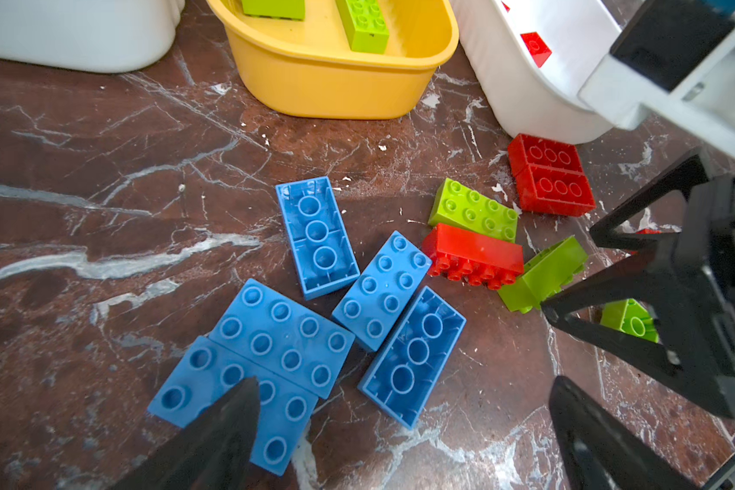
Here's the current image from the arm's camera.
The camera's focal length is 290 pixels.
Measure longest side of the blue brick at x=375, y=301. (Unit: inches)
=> around 2.4 inches
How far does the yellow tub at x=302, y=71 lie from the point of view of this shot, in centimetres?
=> around 17.7 centimetres
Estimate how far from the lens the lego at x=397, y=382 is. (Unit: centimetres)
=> around 15.6 centimetres
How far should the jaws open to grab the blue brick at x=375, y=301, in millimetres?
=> around 31 millimetres
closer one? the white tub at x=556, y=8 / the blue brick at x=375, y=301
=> the blue brick
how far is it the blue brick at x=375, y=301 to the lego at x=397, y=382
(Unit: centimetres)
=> around 4.2 centimetres
